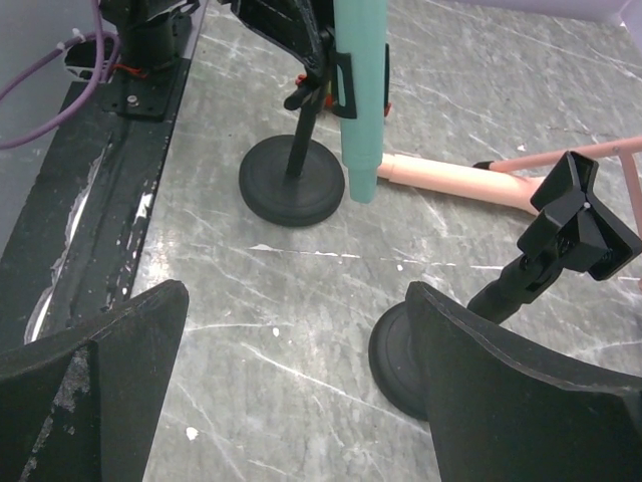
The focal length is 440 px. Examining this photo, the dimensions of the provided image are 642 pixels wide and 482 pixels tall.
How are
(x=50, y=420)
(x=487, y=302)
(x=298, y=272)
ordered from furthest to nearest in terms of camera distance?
(x=298, y=272), (x=487, y=302), (x=50, y=420)

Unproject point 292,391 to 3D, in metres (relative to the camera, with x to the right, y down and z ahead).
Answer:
(-0.025, 0.127, 0.368)

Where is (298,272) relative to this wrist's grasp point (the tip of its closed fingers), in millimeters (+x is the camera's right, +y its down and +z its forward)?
(-13, 13, 277)

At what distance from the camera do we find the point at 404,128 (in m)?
0.553

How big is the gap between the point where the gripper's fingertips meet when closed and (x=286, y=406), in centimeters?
24.3

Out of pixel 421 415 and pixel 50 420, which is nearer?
pixel 50 420

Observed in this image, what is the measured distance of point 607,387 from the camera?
62mm

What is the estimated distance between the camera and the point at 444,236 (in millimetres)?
474

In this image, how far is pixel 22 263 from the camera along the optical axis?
15.12 inches

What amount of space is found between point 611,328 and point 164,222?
465 millimetres

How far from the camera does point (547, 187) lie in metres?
0.253

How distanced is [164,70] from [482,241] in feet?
1.404

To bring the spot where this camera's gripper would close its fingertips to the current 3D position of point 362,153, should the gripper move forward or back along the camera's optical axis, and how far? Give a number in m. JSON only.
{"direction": "forward", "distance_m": 0.176}

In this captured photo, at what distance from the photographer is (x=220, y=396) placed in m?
0.357

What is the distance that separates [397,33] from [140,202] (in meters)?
0.459

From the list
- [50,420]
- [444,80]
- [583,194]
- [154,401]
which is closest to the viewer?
[50,420]

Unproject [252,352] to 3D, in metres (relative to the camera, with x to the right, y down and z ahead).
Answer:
(-0.060, 0.098, 0.380)

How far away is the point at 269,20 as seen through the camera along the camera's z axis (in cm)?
32.6

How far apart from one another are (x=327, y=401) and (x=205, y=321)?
128mm

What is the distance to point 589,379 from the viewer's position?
69 mm

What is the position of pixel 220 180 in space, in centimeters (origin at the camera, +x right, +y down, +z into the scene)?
(-11.0, -6.6, 46.9)

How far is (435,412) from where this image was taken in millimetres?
117

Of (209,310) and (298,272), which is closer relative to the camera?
(209,310)

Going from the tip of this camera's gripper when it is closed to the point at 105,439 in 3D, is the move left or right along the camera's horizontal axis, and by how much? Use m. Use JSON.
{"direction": "left", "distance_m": 0.038}

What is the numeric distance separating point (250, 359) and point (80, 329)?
28.8 cm

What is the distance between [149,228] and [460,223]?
0.331 meters

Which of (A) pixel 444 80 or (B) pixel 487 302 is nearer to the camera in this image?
(B) pixel 487 302
